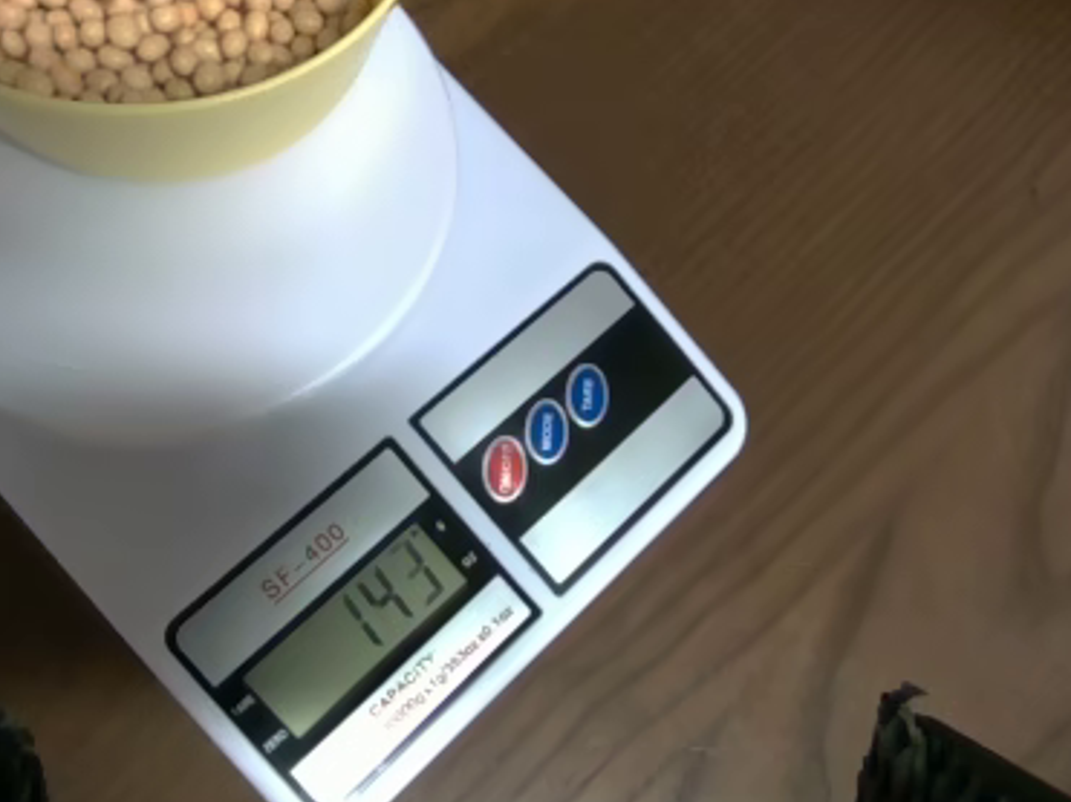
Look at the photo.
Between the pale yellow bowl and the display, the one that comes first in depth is the pale yellow bowl.
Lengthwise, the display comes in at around 52mm.
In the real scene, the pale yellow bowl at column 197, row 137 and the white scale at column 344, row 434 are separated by 75mm, point to point.
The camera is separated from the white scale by 220mm.
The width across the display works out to 18mm.
